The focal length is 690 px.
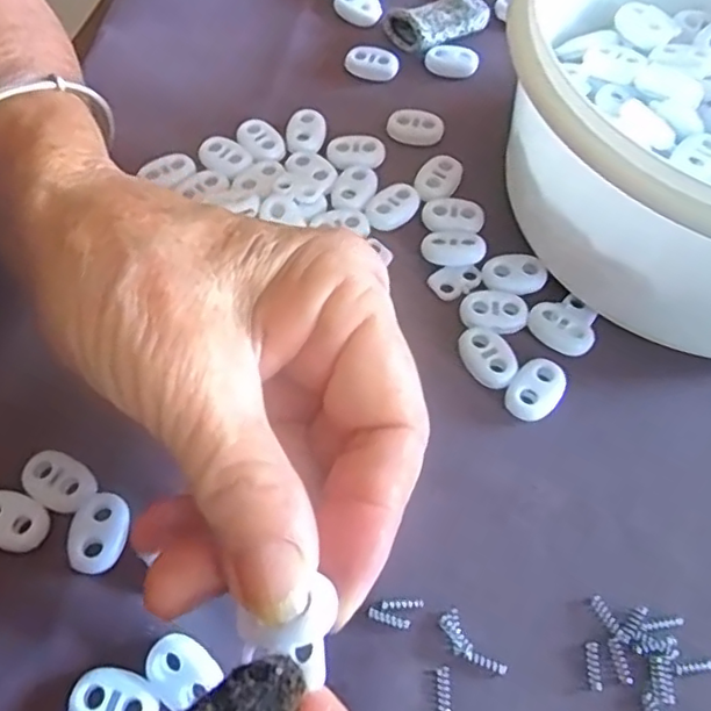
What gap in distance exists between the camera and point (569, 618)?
18.9cm

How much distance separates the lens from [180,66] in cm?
30.4

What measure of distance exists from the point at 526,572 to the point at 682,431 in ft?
0.227

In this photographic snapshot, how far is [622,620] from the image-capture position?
0.615ft

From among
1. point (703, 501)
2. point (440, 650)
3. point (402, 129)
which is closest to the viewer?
point (440, 650)

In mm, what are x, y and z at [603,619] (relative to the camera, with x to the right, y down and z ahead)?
(67, 72, 188)

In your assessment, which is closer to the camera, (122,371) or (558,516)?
(122,371)

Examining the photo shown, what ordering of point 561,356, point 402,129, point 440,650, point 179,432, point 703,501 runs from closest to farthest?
1. point 179,432
2. point 440,650
3. point 703,501
4. point 561,356
5. point 402,129

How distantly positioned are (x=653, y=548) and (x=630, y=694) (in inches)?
1.58

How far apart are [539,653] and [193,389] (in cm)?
11.9

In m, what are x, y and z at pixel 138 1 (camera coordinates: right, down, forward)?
(-0.099, -0.162, 0.317)

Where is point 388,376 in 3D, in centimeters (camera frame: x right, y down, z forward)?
(0.7, 0.5, 15.1)

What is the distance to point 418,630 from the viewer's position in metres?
0.187

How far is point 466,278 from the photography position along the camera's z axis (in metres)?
0.244

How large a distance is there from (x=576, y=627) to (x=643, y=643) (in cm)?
1.7

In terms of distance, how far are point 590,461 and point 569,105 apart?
104 millimetres

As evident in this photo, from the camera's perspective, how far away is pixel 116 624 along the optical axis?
0.186 meters

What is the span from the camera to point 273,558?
0.445 ft

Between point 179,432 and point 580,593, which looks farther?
point 580,593

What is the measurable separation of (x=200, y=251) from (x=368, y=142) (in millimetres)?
137

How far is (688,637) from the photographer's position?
0.606 ft

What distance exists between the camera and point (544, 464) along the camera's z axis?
8.31 inches
